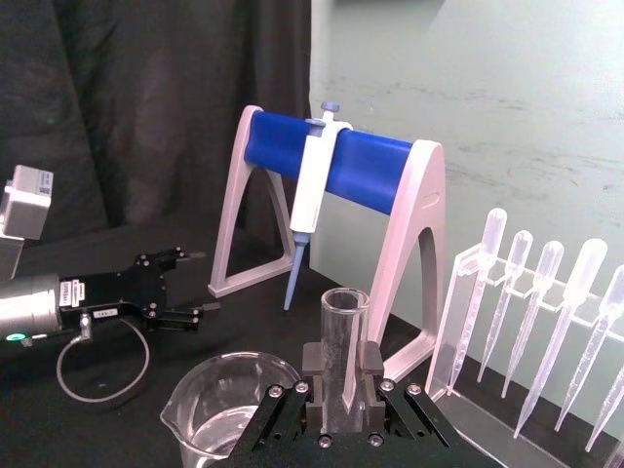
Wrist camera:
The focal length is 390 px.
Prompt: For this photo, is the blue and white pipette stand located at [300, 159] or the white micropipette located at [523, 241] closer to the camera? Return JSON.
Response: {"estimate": "white micropipette"}

